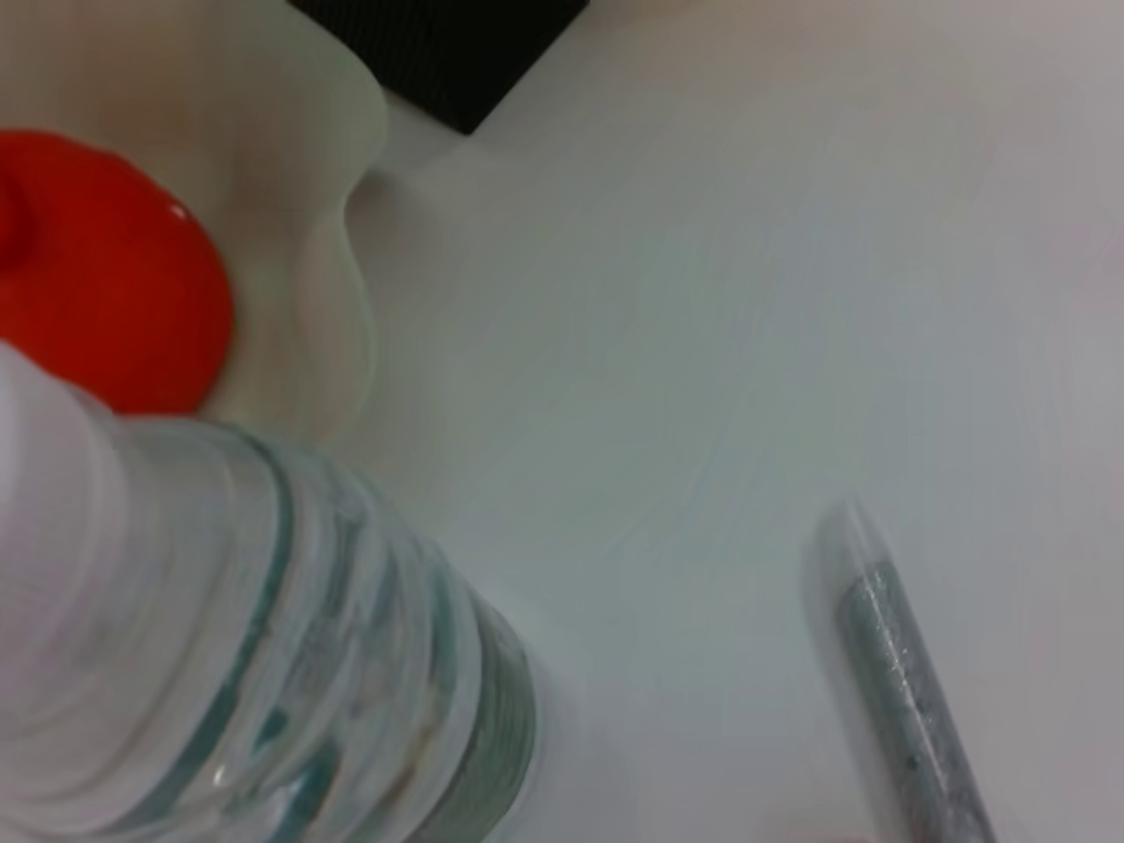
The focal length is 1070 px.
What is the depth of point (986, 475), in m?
0.24
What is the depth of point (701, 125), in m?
0.29
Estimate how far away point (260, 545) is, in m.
0.12
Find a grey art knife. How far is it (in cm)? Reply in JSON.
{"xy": [905, 687], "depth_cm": 22.8}
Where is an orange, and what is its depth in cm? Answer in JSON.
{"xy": [106, 271], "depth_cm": 24.6}
